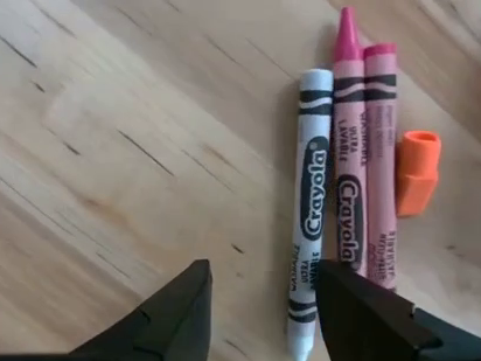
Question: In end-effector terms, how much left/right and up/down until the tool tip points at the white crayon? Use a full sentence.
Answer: Lining the jaws up with the white crayon requires a translation of 0.4 inches to the right and 0.6 inches up.

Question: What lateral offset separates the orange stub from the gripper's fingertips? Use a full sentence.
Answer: The left-right offset of the orange stub with respect to the end effector is 1.6 inches to the right.

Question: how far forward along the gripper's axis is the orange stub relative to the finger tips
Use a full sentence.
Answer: Depth-wise, along the approach, the orange stub lies in front of the fingers by 0.3 inches.

